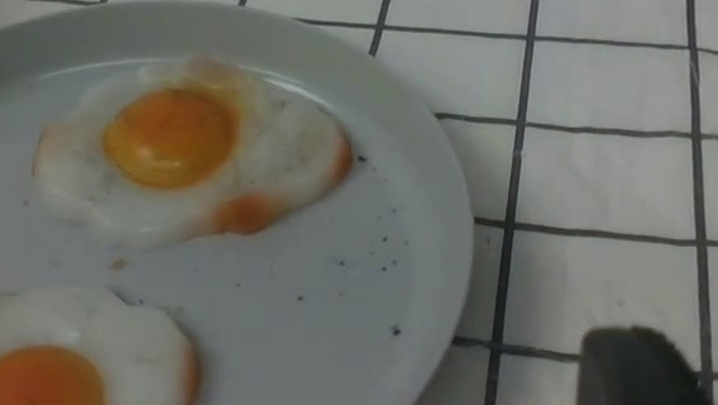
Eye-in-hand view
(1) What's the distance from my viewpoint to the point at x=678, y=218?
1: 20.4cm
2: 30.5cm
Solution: 2: 30.5cm
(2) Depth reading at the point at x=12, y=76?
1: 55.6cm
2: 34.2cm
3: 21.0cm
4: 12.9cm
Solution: 2: 34.2cm
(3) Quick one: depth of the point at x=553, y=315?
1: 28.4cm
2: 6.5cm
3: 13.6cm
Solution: 1: 28.4cm
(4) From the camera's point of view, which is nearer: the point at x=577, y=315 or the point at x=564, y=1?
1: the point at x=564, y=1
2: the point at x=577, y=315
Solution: 2: the point at x=577, y=315
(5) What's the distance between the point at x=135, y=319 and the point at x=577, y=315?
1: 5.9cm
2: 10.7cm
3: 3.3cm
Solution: 2: 10.7cm
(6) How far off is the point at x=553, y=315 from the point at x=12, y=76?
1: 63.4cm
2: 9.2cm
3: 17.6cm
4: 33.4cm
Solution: 3: 17.6cm
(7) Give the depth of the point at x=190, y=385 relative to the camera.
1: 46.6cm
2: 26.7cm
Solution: 2: 26.7cm
